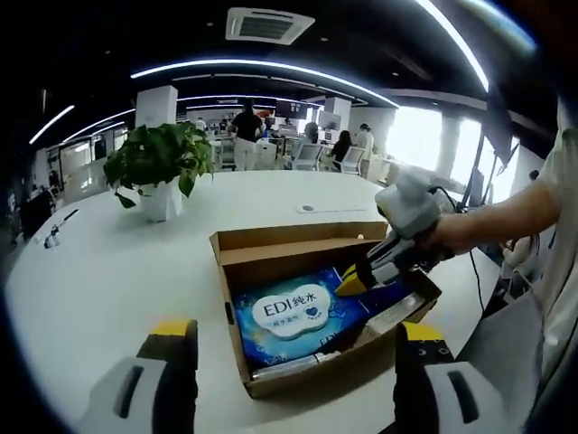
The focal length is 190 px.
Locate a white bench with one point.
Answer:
[108,262]

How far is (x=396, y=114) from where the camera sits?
158.12 inches

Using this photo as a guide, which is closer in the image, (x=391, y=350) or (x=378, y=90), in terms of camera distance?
(x=391, y=350)

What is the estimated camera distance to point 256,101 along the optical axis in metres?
5.01

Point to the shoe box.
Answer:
(272, 249)

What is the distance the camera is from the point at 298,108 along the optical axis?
2793mm

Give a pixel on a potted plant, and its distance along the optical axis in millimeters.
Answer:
[155,172], 356 millimeters

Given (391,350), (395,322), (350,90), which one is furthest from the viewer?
(350,90)

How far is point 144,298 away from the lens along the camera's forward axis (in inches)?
9.68

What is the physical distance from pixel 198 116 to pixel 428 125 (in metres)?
6.83

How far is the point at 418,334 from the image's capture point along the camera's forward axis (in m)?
0.08

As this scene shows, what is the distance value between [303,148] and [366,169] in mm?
1746

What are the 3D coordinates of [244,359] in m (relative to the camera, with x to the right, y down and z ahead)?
(-0.056, 0.128, 0.163)

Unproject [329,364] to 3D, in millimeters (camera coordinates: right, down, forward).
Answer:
(30, 125, 154)

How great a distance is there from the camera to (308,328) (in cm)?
22.3

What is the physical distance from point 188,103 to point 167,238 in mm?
6742

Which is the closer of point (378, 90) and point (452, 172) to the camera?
point (452, 172)

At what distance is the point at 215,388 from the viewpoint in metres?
0.16

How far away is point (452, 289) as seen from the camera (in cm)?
35.4

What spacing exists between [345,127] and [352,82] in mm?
1943
